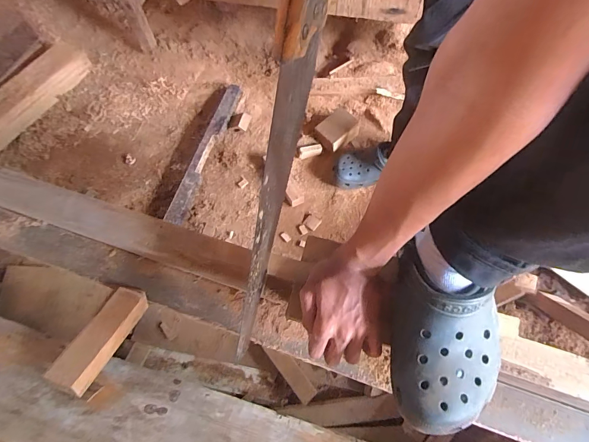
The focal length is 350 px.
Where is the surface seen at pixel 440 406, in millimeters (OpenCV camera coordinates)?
(145, 183, 339)

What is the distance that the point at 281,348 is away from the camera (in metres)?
0.554

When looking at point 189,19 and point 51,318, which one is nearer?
point 51,318

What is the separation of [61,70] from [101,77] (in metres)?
0.129

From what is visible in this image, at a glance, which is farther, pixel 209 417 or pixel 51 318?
pixel 51 318

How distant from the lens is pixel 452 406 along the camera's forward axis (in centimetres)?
34.3

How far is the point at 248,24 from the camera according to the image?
126.2 cm

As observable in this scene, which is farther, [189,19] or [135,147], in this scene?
[189,19]

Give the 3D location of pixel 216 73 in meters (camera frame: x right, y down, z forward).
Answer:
(-0.266, -0.502, 1.183)

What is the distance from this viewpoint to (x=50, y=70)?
1202mm

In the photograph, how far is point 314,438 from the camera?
0.498m

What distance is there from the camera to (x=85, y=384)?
0.483 m

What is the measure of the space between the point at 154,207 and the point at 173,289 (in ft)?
1.635

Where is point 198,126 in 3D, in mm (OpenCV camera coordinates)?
(-313, -310, 1134)

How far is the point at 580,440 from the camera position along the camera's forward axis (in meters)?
0.496

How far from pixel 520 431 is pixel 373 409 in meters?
0.354

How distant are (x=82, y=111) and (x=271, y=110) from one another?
2.078ft

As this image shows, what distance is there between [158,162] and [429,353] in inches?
39.03

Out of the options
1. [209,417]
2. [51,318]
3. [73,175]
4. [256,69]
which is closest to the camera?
[209,417]

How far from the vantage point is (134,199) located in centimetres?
104.5

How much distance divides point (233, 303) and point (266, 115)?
736 millimetres

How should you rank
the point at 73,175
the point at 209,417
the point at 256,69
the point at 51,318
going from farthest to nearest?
the point at 256,69
the point at 73,175
the point at 51,318
the point at 209,417

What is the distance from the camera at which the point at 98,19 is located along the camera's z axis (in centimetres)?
135.5
